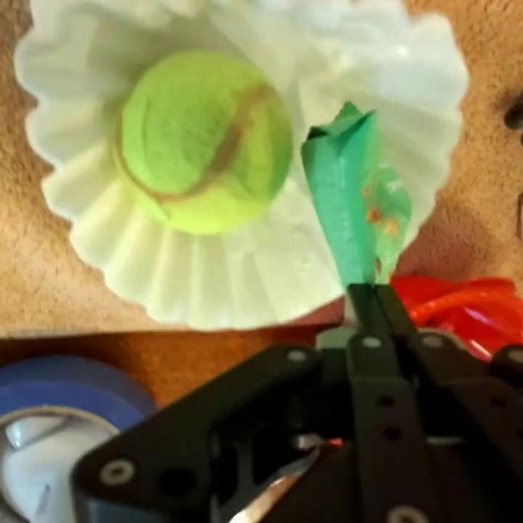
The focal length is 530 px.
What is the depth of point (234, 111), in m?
0.167
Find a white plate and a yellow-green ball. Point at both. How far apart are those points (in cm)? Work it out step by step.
White plate: pixel (208, 283), depth ≈ 22.2 cm
Yellow-green ball: pixel (205, 146), depth ≈ 16.6 cm
Difference in the image plane ≈ 4.5 cm
Depth difference = 22.2 − 16.6 = 5.6 cm
Total distance = √(difference in the image plane² + depth difference²) = √(4.5² + 5.6²) = 7.2 cm
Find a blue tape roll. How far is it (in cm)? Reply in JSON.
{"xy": [43, 393], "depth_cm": 23.8}
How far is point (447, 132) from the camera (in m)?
0.195
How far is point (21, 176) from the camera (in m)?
0.202
